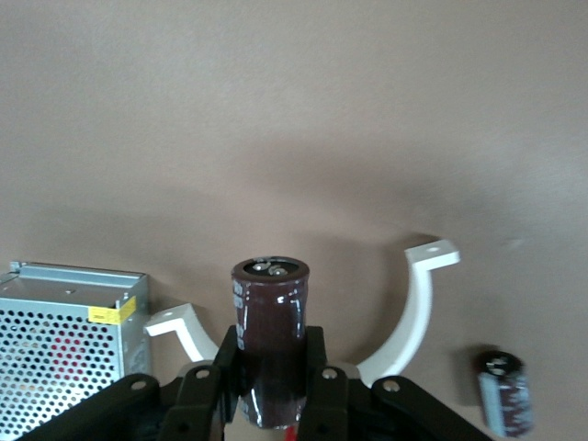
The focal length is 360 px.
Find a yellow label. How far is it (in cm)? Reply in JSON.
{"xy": [107, 316], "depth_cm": 20.9}
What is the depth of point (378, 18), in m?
0.195
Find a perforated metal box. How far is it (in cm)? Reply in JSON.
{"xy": [72, 322], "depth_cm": 21.1}
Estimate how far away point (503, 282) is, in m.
0.231
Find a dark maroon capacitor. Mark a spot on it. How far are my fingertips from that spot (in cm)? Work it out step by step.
Where the fingertips would meet: pixel (274, 359), depth: about 16.4 cm
Dark maroon capacitor: pixel (270, 285), depth: about 12.2 cm
Forward = object depth - fingertip depth = 12.2 - 16.4 = -4.2 cm
Right of the fingertips: about 0.1 cm
Down from the fingertips: about -4.1 cm
Distance = sqrt(forward^2 + right^2 + down^2) = sqrt((-4.2)^2 + 0.1^2 + (-4.1)^2) = 5.9 cm
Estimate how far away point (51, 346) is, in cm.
21.7
